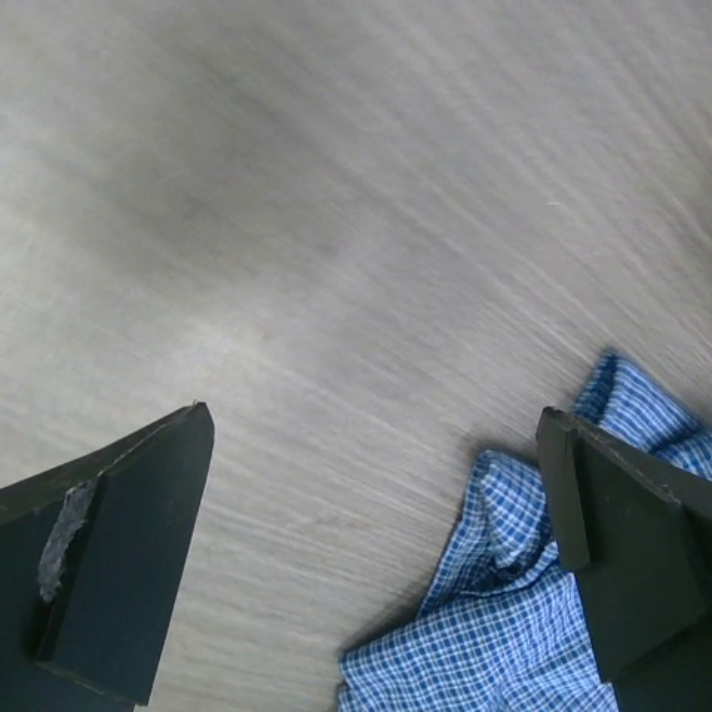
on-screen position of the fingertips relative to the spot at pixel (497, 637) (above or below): above
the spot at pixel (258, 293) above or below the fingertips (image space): above
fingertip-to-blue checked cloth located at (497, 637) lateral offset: 2.3 inches right
